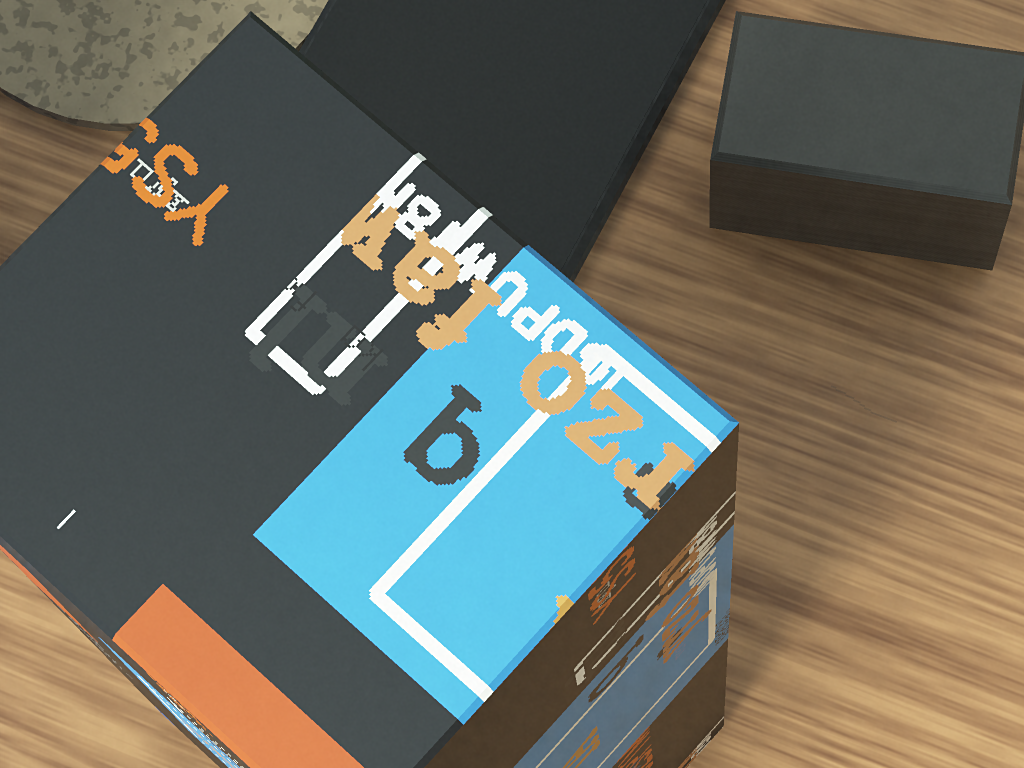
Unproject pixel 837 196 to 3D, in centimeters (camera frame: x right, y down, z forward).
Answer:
(5.9, -3.4, 54.2)

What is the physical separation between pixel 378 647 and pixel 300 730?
0.01 metres

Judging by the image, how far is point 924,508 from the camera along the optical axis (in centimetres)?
55.4

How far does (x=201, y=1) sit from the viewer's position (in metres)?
0.59

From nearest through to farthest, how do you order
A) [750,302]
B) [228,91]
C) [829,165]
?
[228,91] < [829,165] < [750,302]

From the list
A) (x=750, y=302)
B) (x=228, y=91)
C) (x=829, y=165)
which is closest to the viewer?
(x=228, y=91)

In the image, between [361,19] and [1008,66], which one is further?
[361,19]

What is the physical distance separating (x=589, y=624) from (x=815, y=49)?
0.21m

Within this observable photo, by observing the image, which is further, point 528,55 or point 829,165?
point 528,55

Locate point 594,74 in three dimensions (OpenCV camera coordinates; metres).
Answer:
(0.016, -0.060, 0.574)

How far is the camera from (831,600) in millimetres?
550

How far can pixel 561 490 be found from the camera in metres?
0.34

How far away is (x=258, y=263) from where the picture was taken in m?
0.35

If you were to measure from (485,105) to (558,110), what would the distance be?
1.4cm

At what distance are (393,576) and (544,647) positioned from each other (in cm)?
2.0

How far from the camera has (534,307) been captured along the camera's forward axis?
1.152ft

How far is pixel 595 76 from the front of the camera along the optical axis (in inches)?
22.58

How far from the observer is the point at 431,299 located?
0.35m

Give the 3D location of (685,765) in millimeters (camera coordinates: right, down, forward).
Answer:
(31, 69, 538)

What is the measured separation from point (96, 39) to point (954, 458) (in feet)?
0.61

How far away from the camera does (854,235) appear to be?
1.837 ft

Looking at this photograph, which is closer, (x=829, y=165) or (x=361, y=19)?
(x=829, y=165)

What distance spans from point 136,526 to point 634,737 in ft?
0.44
